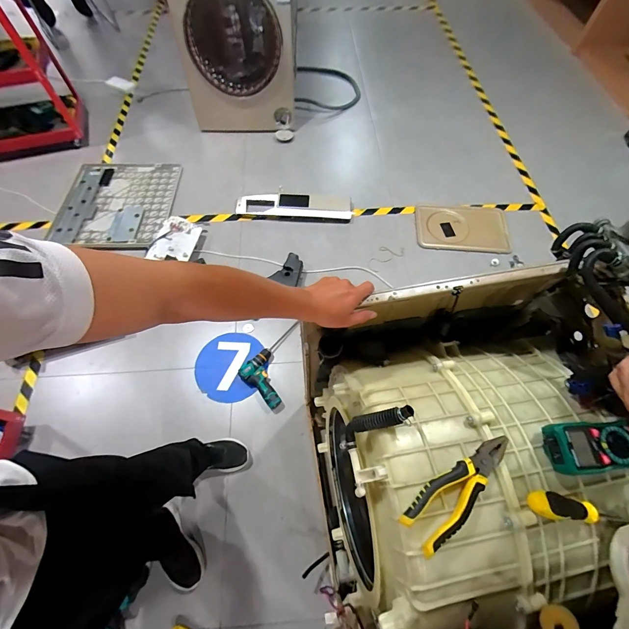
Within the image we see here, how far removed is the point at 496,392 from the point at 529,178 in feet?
5.43

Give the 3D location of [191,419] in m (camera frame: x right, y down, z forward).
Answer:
(-0.467, 0.398, 1.226)

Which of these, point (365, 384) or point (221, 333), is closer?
point (365, 384)

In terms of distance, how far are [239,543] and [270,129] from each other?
2012 mm

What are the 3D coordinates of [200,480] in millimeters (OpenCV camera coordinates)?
(-383, 558, 1084)

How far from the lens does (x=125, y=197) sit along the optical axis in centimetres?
166.5

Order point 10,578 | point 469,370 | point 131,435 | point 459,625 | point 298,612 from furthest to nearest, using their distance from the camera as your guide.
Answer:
point 131,435
point 298,612
point 469,370
point 459,625
point 10,578

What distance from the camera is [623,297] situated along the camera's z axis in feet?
1.74

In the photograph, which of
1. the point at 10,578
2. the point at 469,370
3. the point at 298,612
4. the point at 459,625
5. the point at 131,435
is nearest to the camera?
the point at 10,578

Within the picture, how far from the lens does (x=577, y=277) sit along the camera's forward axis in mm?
538

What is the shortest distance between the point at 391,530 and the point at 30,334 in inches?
19.96

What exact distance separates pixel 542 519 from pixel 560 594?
11.0 centimetres

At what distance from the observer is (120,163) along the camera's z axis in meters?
1.74

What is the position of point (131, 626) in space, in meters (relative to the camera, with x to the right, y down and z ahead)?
(-0.522, 0.889, 0.920)

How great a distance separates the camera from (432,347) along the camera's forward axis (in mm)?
651

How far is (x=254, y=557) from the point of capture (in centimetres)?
102.3

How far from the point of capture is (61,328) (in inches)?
8.55

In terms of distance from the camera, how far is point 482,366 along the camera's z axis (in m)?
0.60

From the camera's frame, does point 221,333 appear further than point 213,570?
Yes

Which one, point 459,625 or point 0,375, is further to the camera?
point 0,375

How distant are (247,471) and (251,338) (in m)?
0.50

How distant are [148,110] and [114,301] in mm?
2255

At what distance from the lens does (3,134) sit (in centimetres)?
170.1
